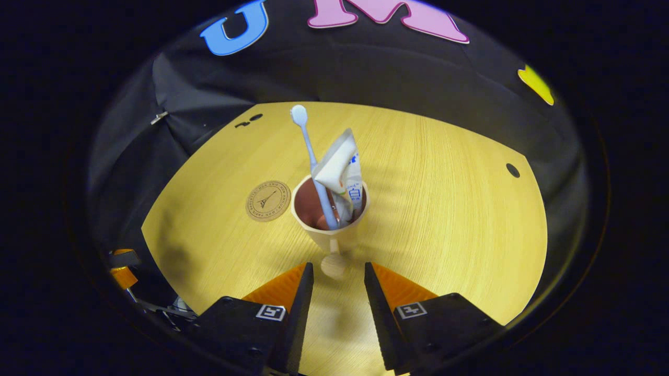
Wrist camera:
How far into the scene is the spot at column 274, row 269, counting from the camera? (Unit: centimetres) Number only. 19.5
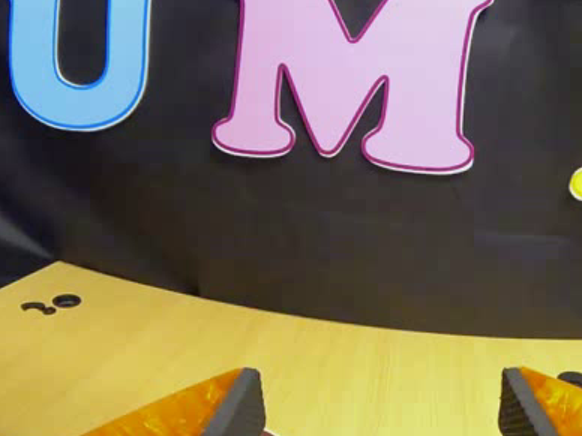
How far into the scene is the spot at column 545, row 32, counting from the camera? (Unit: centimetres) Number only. 51.6
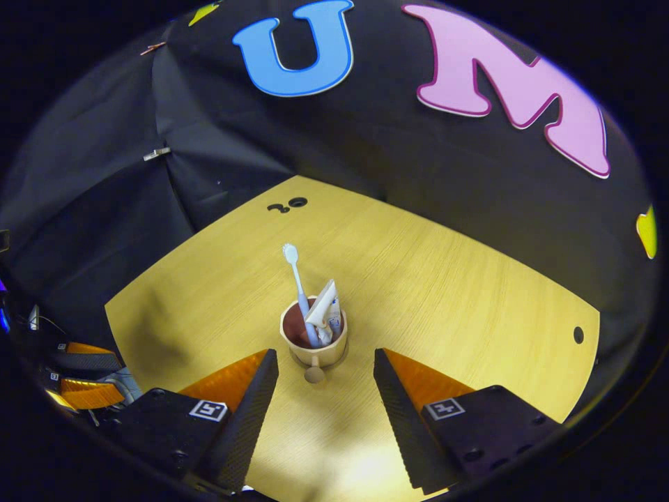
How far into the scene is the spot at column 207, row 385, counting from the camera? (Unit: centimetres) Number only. 8.1
